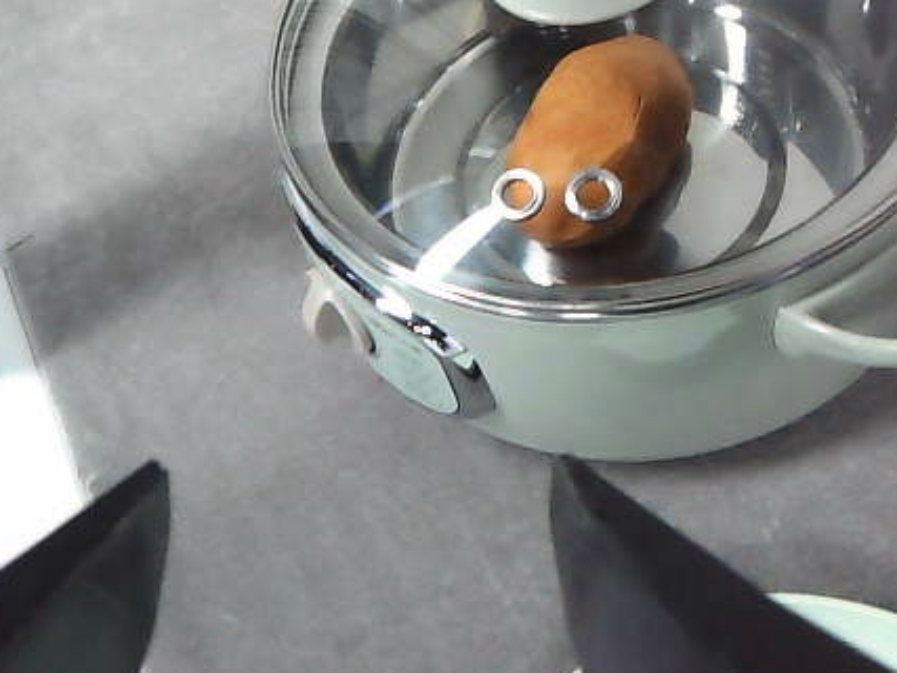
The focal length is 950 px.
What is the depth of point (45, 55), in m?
0.625
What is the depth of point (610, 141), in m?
0.346
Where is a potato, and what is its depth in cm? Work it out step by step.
Pixel: (612, 112)
Edges: (546, 242), (653, 40)
Size in pixels = √((653 - 546)² + (242 - 40)²) = 229 px
True size ≈ 8.9 cm
Depth = focal length × true size / size in pixels = 950 × 8.9 / 229 = 36.9 cm
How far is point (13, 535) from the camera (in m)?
0.445
